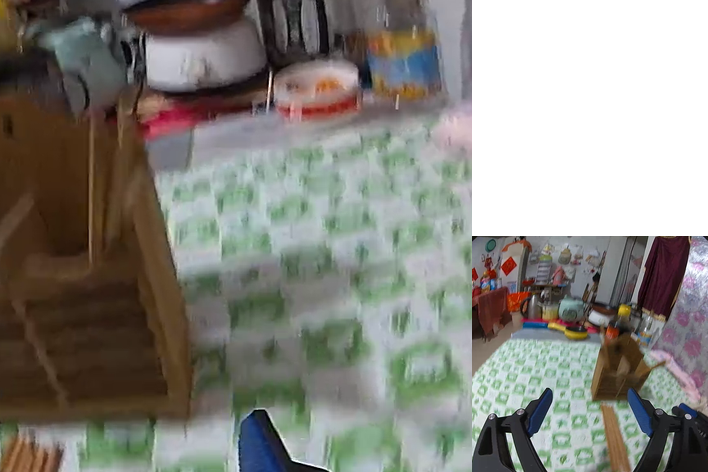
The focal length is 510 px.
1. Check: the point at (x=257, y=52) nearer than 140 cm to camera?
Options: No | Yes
Yes
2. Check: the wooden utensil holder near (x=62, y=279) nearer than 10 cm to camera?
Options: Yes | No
No
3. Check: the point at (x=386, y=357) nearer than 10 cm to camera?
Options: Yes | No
No
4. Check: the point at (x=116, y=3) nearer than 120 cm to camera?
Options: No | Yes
No
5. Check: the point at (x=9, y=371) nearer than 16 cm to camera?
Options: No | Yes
No
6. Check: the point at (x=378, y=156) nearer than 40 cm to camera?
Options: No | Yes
No
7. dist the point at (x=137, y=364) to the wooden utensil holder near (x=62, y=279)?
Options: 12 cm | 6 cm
6 cm
